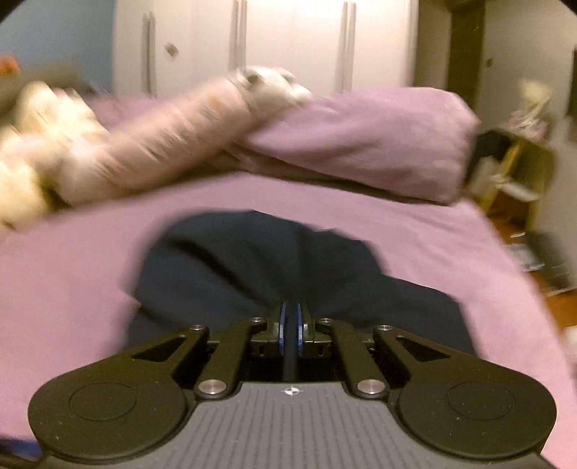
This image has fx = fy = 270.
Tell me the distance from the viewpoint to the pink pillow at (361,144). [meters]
About 0.492 meters.

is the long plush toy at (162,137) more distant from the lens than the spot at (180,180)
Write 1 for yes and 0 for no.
0

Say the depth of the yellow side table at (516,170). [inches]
About 59.0 inches.

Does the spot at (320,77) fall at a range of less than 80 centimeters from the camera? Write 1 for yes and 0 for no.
0

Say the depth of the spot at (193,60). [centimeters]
About 164.4 centimeters.

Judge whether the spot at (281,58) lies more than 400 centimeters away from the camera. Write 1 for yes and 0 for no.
0

